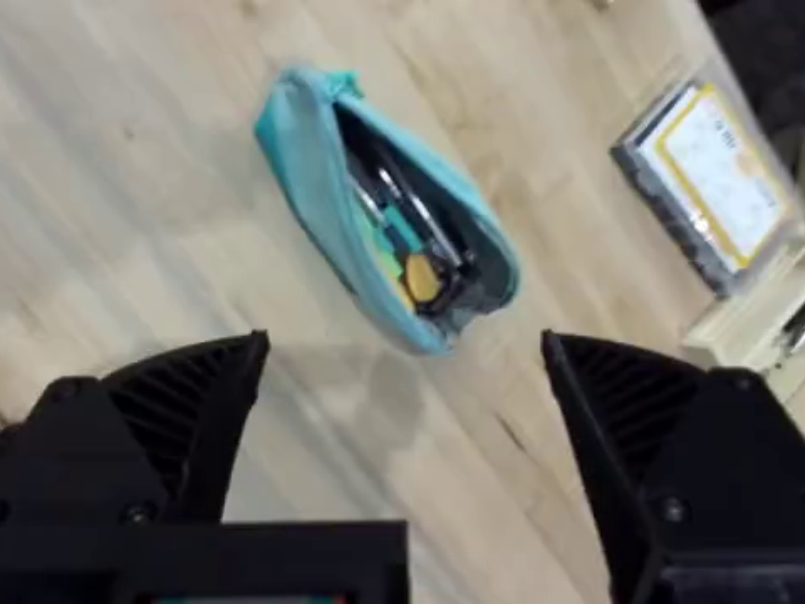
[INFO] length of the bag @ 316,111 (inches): 9
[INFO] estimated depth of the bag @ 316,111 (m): 0.40
